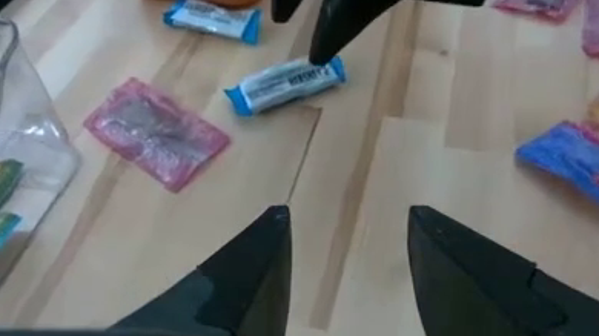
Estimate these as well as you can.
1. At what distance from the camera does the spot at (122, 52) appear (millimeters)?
about 430 millimeters
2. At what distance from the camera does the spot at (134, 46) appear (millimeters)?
about 435 millimeters
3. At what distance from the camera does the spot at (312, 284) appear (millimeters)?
about 281 millimeters
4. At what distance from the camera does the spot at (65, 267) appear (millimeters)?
about 307 millimeters
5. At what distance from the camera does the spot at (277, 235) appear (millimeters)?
about 89 millimeters
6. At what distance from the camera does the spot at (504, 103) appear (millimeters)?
about 343 millimeters
